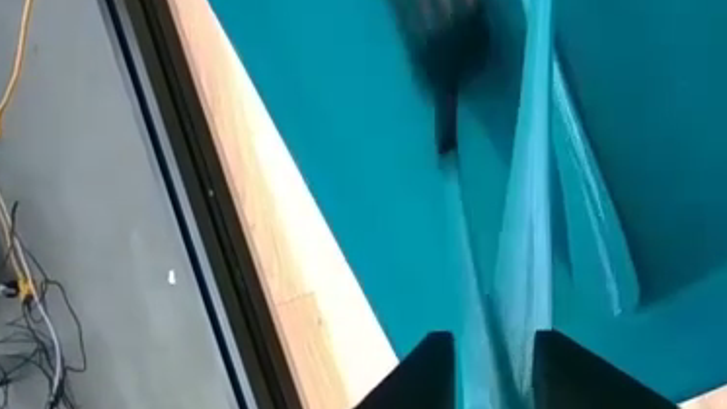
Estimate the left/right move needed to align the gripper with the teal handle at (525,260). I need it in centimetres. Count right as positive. 0.7
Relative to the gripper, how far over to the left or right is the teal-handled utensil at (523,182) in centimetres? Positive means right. 0.7
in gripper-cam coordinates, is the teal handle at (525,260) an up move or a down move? up
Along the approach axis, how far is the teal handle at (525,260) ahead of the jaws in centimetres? 1.2
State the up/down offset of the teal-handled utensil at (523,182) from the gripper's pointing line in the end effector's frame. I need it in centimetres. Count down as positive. -2.6
